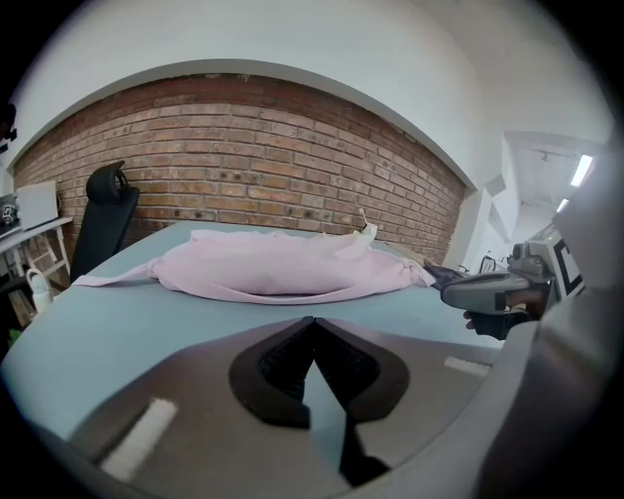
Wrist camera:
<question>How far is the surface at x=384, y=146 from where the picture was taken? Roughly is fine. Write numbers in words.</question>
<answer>sixty-seven centimetres</answer>
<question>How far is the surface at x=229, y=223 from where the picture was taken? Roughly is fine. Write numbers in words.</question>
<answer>sixty-one centimetres</answer>
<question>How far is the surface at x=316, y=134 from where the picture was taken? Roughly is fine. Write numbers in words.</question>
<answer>fifty-seven centimetres</answer>
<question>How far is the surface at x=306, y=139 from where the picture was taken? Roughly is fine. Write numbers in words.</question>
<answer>fifty-seven centimetres</answer>
